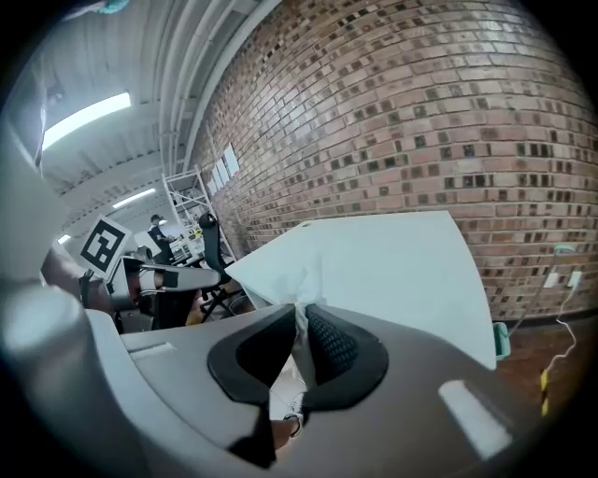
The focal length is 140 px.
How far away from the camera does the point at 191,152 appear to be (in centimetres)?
207.0

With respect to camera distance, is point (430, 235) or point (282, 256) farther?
point (282, 256)

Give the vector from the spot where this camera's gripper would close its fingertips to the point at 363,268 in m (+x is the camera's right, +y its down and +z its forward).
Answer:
(0.167, 0.033, 0.225)

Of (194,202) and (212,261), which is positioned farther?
(194,202)

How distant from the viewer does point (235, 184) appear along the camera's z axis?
138.4 cm

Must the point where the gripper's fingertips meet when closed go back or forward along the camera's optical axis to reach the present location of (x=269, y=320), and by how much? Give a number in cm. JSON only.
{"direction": "back", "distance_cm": 2.8}

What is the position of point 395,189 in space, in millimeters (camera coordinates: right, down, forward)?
(424, -203, 540)

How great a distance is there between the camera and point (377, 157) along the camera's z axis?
528 millimetres

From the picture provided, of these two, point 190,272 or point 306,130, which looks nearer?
point 190,272

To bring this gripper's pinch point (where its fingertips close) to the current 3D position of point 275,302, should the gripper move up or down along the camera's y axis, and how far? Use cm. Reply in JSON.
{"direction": "down", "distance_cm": 10.4}

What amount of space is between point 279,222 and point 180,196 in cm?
213.1

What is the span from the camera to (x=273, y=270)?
0.459 metres

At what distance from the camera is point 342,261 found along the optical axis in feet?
1.276

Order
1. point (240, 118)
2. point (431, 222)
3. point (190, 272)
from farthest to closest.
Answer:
point (240, 118)
point (431, 222)
point (190, 272)

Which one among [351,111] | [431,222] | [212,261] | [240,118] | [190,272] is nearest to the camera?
[190,272]

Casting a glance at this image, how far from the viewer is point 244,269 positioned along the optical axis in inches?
20.36

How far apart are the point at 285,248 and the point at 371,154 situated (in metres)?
0.573

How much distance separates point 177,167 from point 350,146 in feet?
13.717

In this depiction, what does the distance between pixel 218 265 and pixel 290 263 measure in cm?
120.5

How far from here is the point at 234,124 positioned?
3.310ft

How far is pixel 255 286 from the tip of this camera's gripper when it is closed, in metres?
0.328

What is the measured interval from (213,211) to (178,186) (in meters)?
0.924

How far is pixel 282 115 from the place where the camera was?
71.1cm

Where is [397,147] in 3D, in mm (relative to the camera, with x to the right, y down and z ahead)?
(403, -364, 458)

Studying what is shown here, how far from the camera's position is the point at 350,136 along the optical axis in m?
0.557

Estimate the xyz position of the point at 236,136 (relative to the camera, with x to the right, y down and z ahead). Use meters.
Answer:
(-0.580, -0.893, 1.062)

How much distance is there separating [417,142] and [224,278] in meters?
1.786
